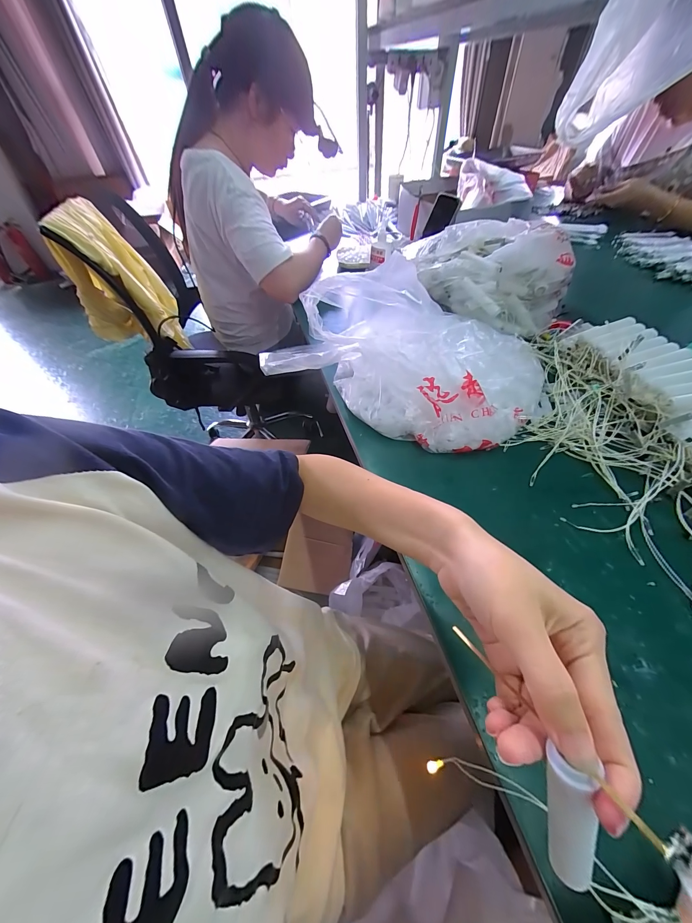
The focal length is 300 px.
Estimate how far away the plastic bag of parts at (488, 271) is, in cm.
57.8
